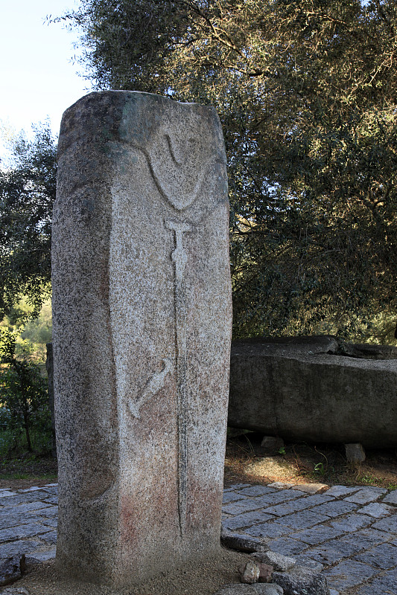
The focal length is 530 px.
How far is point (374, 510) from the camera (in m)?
4.543
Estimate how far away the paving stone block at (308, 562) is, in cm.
333.6
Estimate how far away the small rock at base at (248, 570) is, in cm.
258.8
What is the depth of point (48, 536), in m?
3.752
